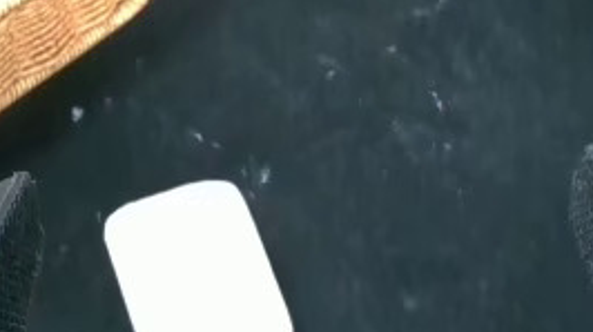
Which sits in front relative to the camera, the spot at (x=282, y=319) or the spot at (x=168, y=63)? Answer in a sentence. Of the spot at (x=282, y=319) and the spot at (x=168, y=63), the one in front from the camera's view is the spot at (x=282, y=319).
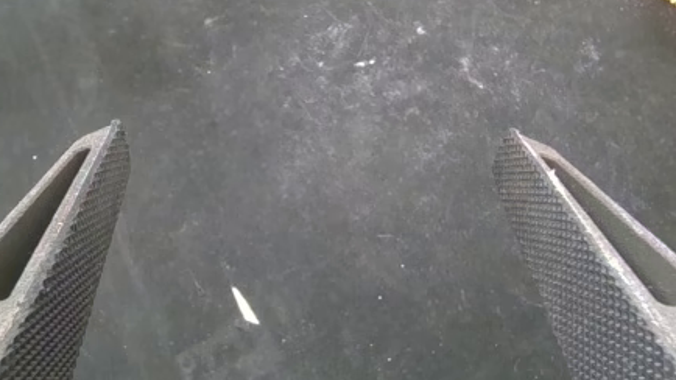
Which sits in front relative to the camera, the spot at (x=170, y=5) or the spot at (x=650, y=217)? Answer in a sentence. Of the spot at (x=170, y=5) and the spot at (x=650, y=217), the one in front from the camera's view is the spot at (x=650, y=217).
